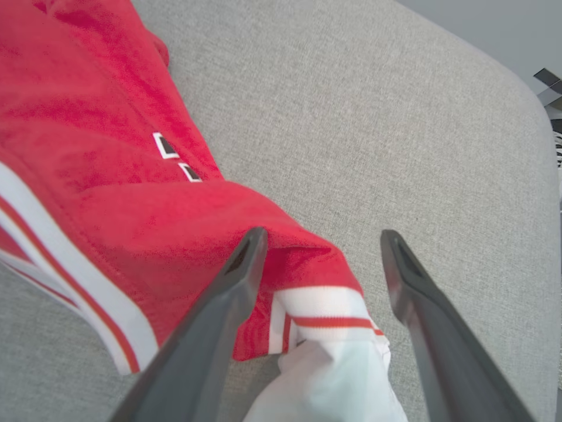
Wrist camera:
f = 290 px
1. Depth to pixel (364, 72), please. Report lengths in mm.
225
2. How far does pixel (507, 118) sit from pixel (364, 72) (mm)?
161
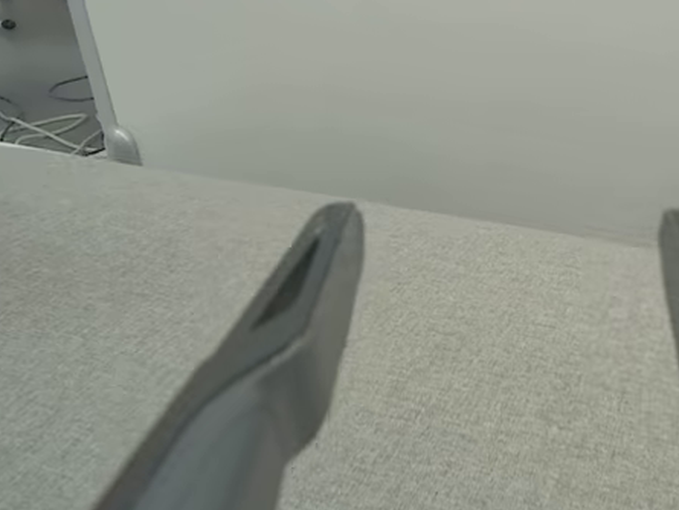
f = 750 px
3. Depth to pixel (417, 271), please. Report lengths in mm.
376
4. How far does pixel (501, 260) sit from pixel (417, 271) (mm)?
44
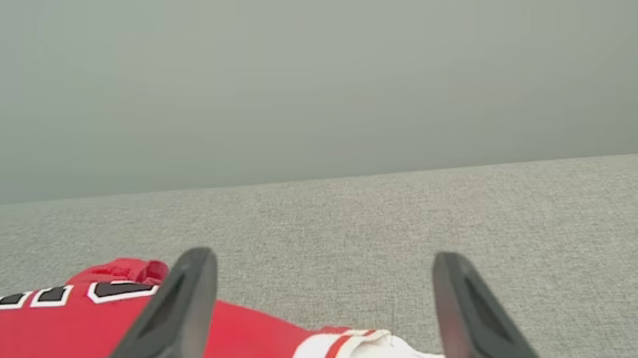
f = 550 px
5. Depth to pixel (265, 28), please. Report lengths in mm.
568
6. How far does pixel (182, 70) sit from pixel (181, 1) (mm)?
74
